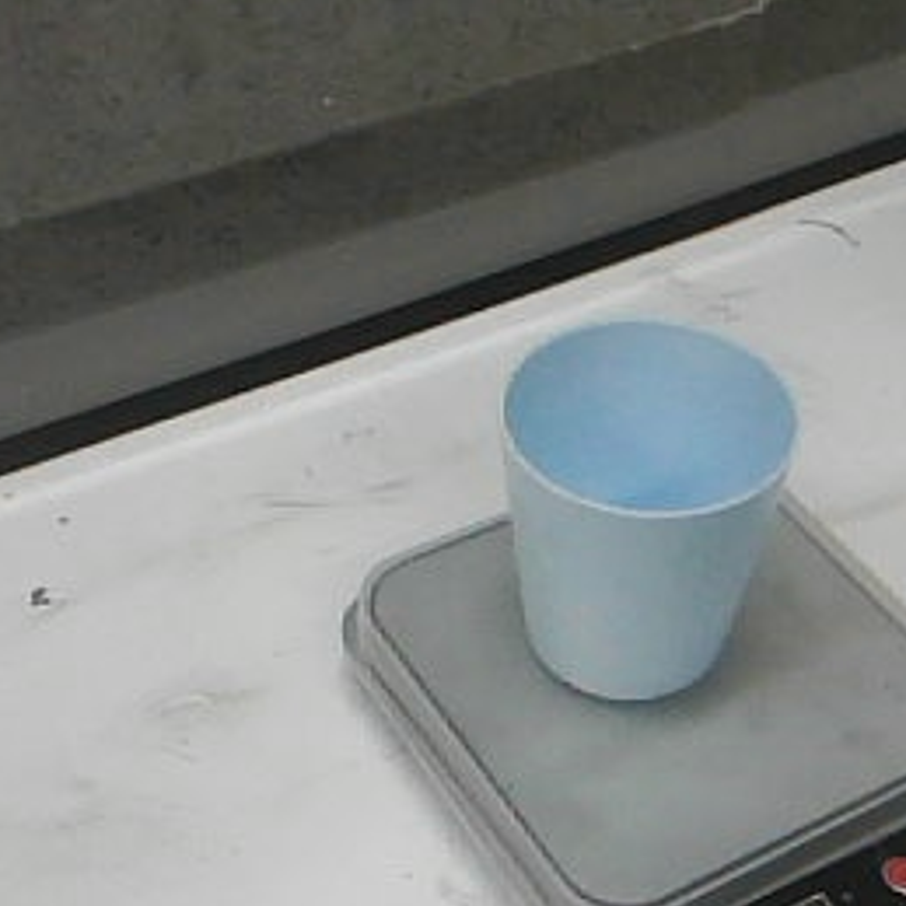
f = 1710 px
Question: If the robot grabbed at the view's centre and missed the cup, on which side of the cup did that attempt land, left or right?
Answer: left

Question: If only the left half of the picture were blacked out, would the cup be mostly blacked out too?
Answer: no

